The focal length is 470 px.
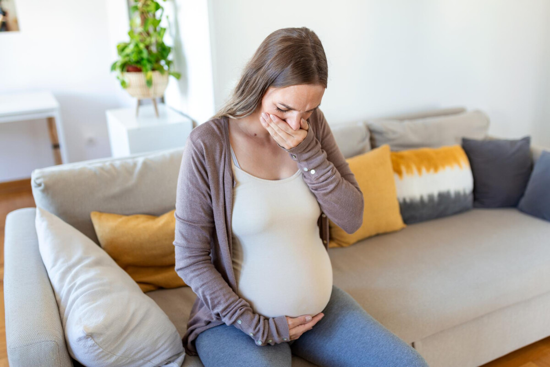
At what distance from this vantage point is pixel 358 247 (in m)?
1.85

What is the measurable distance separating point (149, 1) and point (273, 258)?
1558 millimetres

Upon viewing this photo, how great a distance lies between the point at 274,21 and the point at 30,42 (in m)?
2.37

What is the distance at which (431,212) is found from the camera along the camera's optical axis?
2.05m

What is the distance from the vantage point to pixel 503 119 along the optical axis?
2873 mm

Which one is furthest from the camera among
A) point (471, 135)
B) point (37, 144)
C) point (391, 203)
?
point (37, 144)

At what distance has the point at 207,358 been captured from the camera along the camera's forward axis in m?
1.12

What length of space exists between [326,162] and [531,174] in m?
1.40

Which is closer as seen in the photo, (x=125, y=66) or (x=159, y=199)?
(x=159, y=199)

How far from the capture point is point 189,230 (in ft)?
3.67

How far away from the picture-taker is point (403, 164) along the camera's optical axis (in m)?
2.01

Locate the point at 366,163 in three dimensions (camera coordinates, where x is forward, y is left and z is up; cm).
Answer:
(187, -36, 8)

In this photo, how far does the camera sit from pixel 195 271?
1.13m

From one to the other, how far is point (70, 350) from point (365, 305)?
0.86 meters

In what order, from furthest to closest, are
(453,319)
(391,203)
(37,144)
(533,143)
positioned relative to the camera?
(37,144) > (533,143) > (391,203) > (453,319)

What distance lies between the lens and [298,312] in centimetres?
116

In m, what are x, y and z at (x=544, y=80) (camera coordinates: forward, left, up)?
(2.94, -1.69, 0.65)

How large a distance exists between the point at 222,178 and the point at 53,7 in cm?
311

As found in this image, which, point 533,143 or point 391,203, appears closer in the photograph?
point 391,203

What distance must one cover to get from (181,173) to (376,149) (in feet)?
3.45

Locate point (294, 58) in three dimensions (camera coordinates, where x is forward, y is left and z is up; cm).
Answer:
(103, -4, 28)

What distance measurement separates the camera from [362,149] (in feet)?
6.68

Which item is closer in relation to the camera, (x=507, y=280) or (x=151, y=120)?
(x=507, y=280)
